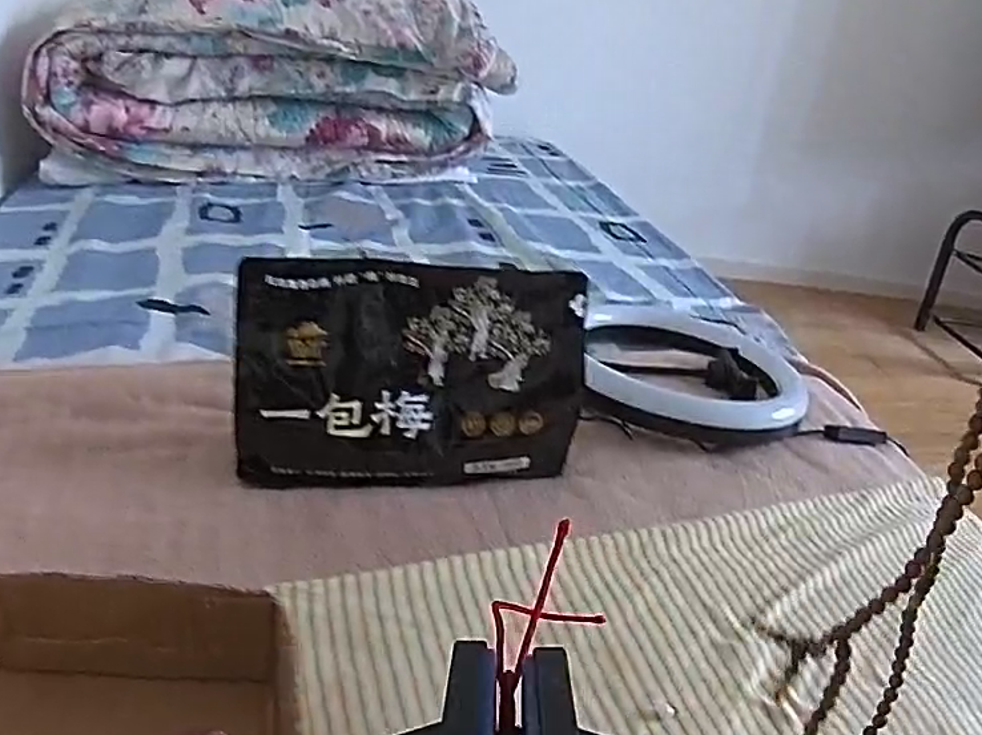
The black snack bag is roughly 0.149m across.
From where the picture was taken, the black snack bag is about 0.529m away.
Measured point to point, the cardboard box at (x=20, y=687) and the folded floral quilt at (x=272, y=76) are 0.997m apart.
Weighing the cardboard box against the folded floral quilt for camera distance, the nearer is the cardboard box.
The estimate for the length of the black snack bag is 0.233m.
